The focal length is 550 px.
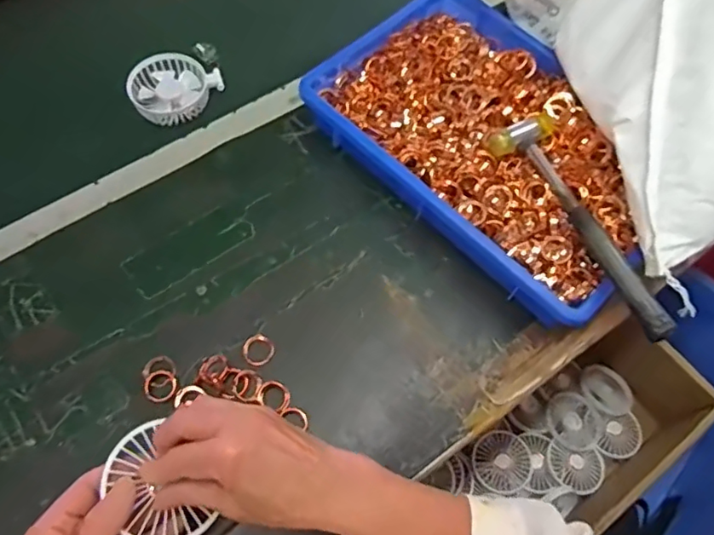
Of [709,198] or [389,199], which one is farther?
[389,199]

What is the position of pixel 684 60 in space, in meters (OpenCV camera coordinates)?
(0.271, -0.171, 0.451)

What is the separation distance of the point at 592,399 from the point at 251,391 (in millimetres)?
589

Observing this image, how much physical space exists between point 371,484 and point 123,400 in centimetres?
25.9

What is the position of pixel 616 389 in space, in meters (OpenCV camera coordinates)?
(0.414, 0.195, 0.871)

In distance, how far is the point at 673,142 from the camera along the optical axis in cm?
45.8

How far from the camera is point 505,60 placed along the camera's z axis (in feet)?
1.968

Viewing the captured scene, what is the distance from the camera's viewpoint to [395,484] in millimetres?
356

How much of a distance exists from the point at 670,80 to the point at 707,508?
0.548 meters

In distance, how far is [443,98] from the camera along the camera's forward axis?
0.587 metres

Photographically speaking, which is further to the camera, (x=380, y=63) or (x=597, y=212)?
(x=380, y=63)

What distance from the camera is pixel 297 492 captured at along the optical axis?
35.0 centimetres

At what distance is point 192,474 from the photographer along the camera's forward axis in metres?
0.360

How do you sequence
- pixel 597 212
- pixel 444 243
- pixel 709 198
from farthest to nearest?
pixel 444 243, pixel 597 212, pixel 709 198

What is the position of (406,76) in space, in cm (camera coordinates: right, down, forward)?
(5.4, -20.8, 59.4)

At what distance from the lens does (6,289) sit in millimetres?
529

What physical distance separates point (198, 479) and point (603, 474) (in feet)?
2.213

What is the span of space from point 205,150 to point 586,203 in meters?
0.396

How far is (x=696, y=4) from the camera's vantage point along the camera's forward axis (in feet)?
1.481

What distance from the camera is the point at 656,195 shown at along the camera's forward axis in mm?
467

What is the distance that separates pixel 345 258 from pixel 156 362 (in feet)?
0.672

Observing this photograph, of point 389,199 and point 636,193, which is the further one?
point 389,199

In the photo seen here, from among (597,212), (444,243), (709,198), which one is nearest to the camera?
(709,198)
